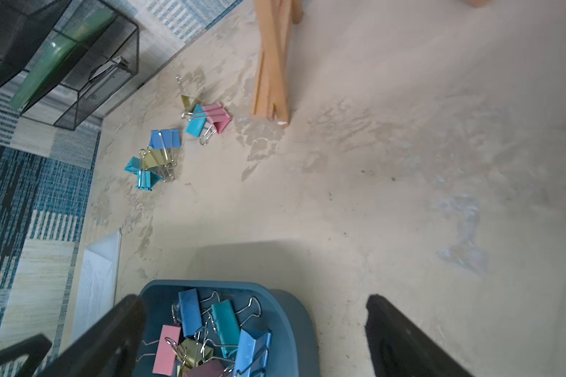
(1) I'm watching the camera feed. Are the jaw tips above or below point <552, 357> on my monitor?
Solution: above
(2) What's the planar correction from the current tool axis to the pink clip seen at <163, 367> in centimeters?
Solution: 11.6 left, then 26.4 down
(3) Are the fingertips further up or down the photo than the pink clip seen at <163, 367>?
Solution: up
